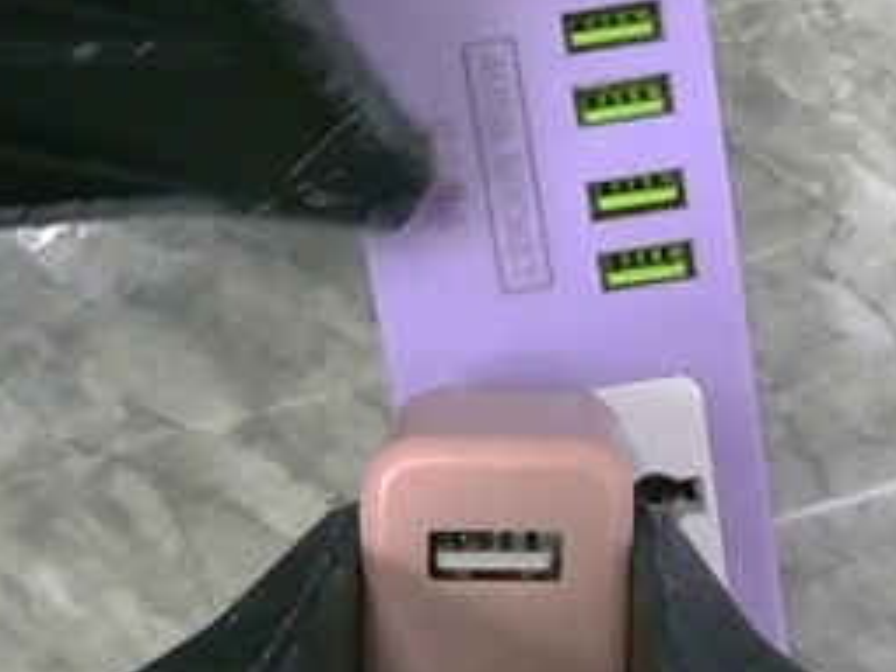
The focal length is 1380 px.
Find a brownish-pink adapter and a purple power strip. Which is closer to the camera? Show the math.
Brownish-pink adapter: pixel (495, 516), depth ≈ 12.8 cm
Purple power strip: pixel (495, 299), depth ≈ 18.2 cm
Depths: 12.8 < 18.2
Answer: brownish-pink adapter
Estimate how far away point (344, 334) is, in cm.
21.3
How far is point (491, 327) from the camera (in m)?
0.182
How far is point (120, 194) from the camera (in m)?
0.149
